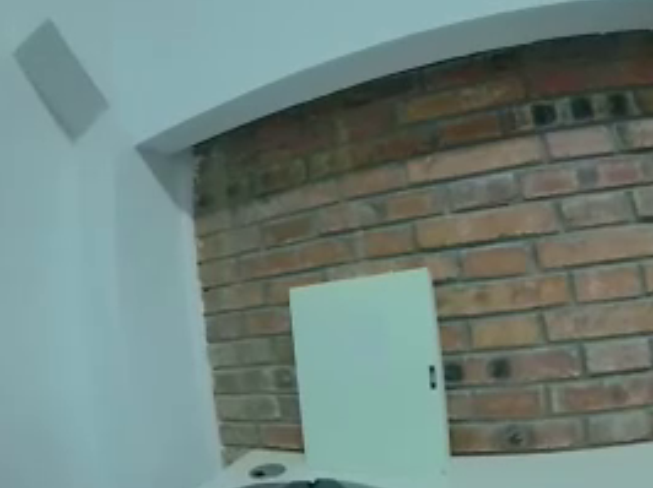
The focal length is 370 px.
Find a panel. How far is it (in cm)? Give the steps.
Position in the image: (369, 376)
Edges: (299, 388), (443, 372)
Size in pixels = sqrt((443 - 299)**2 + (388 - 372)**2) = 145 px
Physical size ~ 24.0 cm
Depth = focal length * physical size / size in pixels = 370 * 24.0 / 145 = 61.2 cm
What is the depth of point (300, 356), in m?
0.627
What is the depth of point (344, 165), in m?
0.662
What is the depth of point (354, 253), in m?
0.658
